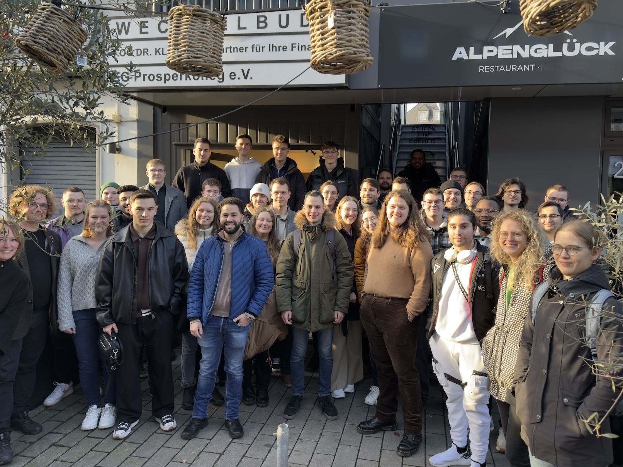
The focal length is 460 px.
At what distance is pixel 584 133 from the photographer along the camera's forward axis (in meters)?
6.18

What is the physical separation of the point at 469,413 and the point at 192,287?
2.53 meters

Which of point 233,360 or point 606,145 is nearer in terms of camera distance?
point 233,360

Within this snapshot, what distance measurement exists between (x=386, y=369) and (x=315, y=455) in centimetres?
93

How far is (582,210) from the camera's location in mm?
1933

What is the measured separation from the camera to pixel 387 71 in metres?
5.79

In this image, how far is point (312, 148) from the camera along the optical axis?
25.4 ft

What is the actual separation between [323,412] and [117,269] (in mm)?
2329

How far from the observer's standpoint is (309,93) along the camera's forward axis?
257 inches

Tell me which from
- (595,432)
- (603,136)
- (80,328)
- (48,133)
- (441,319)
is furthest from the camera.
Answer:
(603,136)

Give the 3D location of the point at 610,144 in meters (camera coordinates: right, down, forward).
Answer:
(4.09, -1.22, 6.22)

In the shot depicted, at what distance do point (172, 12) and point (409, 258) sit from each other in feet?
8.87

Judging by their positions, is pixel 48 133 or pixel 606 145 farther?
pixel 606 145

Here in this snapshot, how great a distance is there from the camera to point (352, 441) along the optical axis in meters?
3.97

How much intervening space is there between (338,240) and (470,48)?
2998mm

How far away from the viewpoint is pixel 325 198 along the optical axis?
17.8 ft

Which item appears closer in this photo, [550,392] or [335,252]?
[550,392]

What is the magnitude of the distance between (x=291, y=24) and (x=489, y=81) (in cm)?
255

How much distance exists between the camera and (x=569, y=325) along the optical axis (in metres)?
2.39

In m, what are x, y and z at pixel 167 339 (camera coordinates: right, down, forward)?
(-1.31, 0.97, 4.23)

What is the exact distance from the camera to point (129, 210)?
17.5 feet

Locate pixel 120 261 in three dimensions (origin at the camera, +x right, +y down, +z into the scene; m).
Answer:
(-1.68, 0.25, 4.10)

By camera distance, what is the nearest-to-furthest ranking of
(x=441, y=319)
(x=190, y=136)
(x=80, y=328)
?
(x=441, y=319) → (x=80, y=328) → (x=190, y=136)
